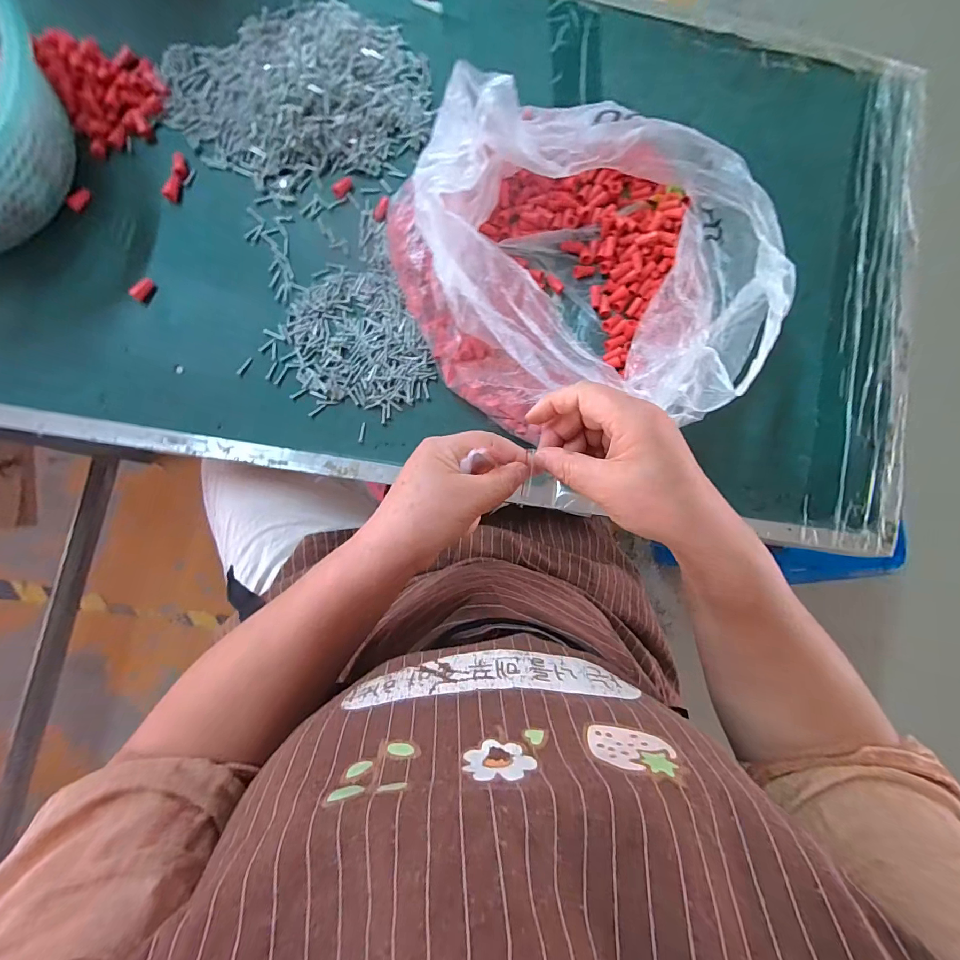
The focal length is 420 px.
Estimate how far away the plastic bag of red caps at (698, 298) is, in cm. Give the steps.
Edges: (390, 260), (791, 262)
Actual span ≈ 38.5 cm
Span in the image = √((791 − 390)² + (262 − 260)²) = 401 px
Distance from the camera = focal length × actual span ÷ span in the image = 420 × 38.5 ÷ 401 = 40.3 cm
